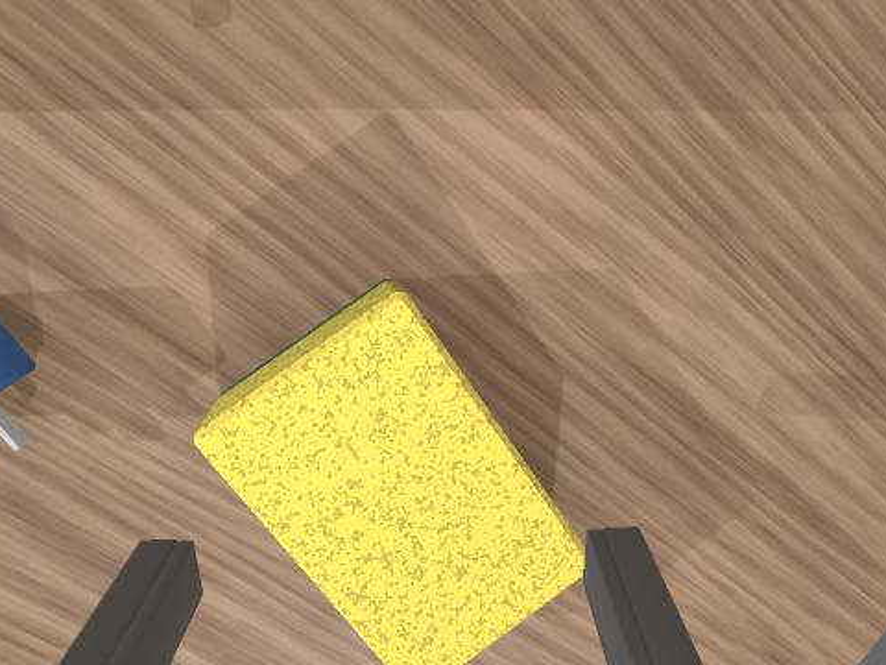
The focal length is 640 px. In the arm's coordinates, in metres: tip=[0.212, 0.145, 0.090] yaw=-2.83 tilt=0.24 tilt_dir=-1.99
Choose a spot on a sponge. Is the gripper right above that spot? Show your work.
Sponge: pixel (392, 484)
Where the gripper would land: (373, 449)
Gap right in the image: about 0.005 m
Gap up in the image: about -0.011 m
Image right, in the arm's axes = (cos(yaw), sin(yaw)) = (cos(-2.83), sin(-2.83)) = (-0.952, -0.307)
Image up, in the arm's axes = (-sin(yaw), cos(yaw)) = (0.307, -0.952)
Move = gap right * image right + gap up * image up = 0.005 * (-0.952, -0.307) + (-0.011) * (0.307, -0.952) = (-0.008, 0.009) m
New position = tip + move = (0.212, 0.145) + (-0.008, 0.009) = (0.204, 0.154) m
Length of the move = sqrt((-0.008)^2 + 0.009^2) = 0.012 m
Lined up (within 0.02 m)? 0.012 < 0.02, so yes
